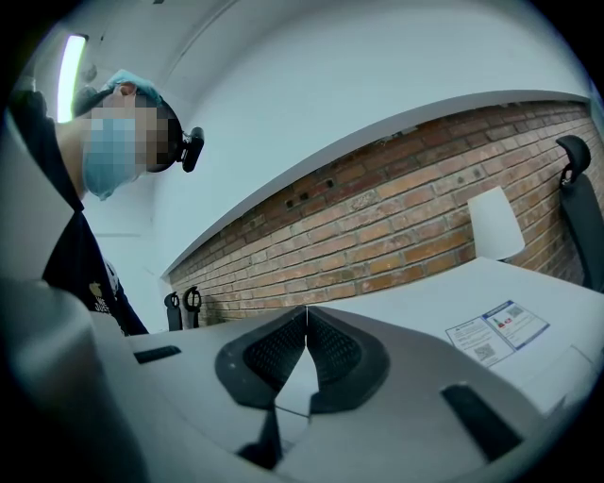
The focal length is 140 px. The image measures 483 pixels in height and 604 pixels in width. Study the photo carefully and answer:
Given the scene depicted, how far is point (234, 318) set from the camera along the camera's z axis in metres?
0.83

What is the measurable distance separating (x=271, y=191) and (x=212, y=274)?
808mm

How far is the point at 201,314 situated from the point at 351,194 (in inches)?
63.21

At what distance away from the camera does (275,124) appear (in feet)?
1.57

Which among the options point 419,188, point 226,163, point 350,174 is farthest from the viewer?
point 226,163

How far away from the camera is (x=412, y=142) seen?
0.38m

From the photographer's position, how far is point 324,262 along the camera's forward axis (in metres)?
0.55

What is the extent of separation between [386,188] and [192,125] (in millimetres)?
1705

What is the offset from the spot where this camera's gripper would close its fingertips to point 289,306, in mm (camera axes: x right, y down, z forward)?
(-66, 271, 518)

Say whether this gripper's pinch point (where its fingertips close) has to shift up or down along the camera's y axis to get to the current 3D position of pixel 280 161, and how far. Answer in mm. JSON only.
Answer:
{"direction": "up", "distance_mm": 318}

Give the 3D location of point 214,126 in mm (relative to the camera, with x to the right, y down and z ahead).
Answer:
(-599, -732, 711)

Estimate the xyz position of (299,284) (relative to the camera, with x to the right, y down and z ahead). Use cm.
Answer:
(-2.3, 20.6, 59.8)

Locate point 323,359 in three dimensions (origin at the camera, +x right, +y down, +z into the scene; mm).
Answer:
(12, 84, 79)

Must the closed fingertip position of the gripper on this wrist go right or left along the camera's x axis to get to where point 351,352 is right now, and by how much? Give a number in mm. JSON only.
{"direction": "right", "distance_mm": 31}

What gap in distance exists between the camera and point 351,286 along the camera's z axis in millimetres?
499

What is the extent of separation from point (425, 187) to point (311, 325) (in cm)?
53.9

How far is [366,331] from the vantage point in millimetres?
66

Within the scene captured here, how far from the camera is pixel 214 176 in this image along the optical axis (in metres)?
0.67

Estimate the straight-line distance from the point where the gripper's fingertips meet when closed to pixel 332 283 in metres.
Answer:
0.46

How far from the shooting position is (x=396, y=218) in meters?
0.43

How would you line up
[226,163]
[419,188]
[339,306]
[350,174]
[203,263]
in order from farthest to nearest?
[203,263] > [226,163] > [350,174] > [419,188] > [339,306]

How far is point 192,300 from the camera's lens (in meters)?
0.89

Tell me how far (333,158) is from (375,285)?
0.47m

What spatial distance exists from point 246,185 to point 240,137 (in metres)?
0.29

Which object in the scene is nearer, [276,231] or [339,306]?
[339,306]

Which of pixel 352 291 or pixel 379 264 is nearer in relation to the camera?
pixel 379 264

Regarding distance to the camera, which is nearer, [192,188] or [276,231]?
[276,231]
